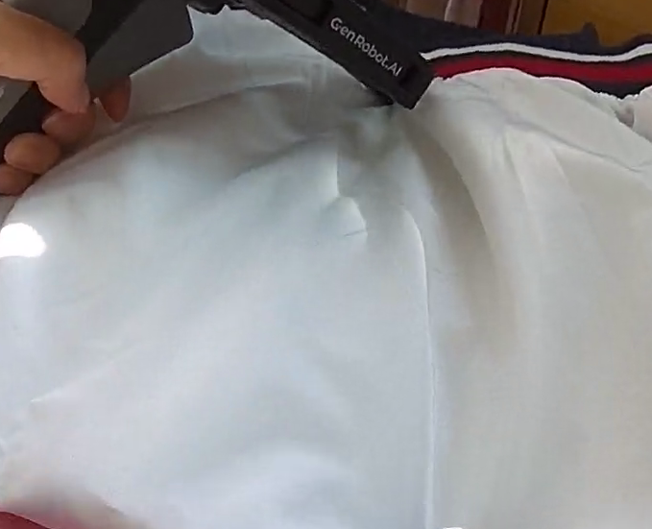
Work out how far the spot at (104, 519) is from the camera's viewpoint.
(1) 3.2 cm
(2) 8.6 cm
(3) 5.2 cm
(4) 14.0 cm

4

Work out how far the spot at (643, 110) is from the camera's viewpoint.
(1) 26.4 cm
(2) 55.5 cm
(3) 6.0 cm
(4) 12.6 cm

1

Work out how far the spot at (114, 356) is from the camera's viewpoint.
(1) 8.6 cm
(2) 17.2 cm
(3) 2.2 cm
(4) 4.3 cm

2

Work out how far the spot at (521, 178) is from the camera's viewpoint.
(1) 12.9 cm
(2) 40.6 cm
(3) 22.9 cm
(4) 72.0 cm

3

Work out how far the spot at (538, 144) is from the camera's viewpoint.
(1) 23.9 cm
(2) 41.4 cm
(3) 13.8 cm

1

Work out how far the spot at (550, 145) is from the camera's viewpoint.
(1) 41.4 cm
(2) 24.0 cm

2

